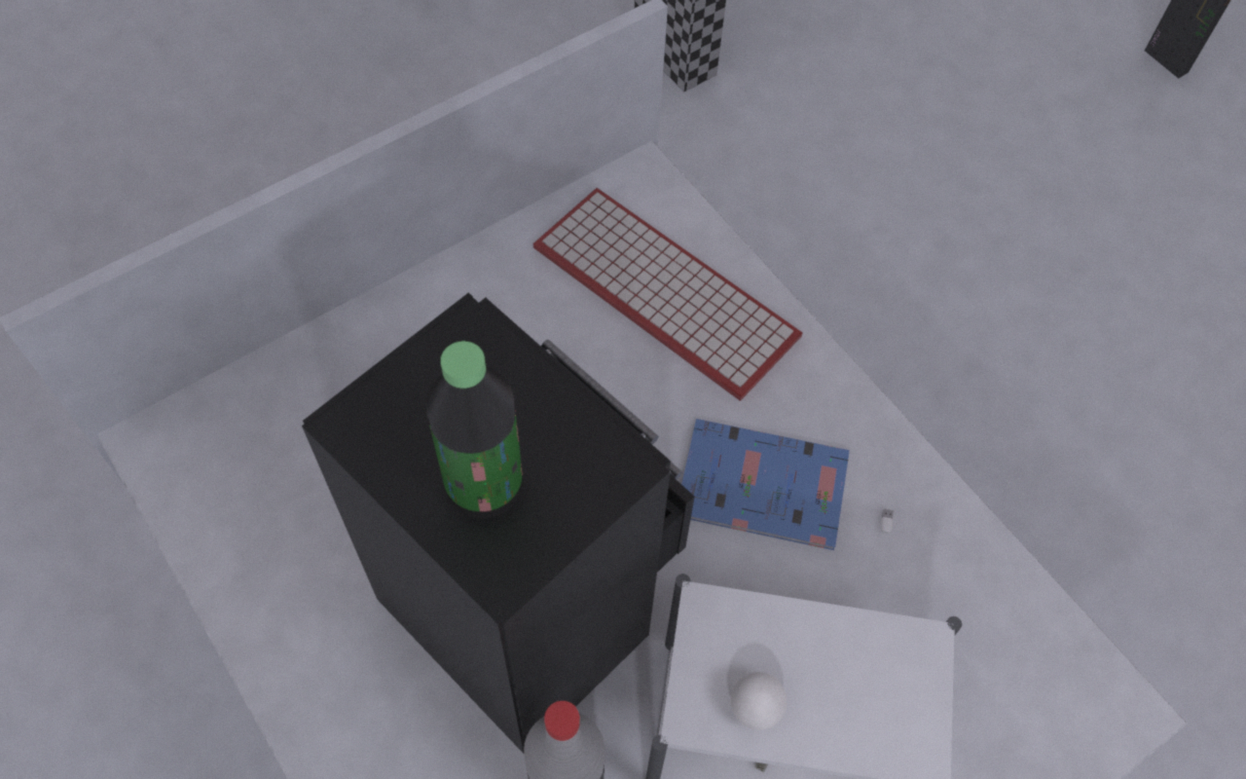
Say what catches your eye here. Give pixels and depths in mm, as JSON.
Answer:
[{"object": "plug", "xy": [887, 521], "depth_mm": 1465}]

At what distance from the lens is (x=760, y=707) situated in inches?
43.63

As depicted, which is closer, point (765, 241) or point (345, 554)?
point (345, 554)

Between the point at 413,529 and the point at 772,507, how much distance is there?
587 mm

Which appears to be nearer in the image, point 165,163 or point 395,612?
point 395,612

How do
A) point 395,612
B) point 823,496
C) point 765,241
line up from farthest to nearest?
point 765,241, point 823,496, point 395,612

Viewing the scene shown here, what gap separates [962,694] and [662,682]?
33.6 cm

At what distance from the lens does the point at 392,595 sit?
4.242ft

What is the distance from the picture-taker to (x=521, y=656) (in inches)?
41.64

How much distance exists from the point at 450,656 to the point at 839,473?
52.6 centimetres

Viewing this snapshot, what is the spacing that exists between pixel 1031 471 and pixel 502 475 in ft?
4.890

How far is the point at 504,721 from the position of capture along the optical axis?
1274 millimetres

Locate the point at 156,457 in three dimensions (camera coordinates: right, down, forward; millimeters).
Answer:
(-569, 82, 1495)

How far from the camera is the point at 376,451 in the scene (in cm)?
103.2

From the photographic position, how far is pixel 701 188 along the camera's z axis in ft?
8.179

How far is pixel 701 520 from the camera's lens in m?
1.468

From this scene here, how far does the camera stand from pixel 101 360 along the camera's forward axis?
141.5 centimetres

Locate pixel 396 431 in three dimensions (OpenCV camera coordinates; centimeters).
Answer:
(-19.2, 3.6, 104.1)
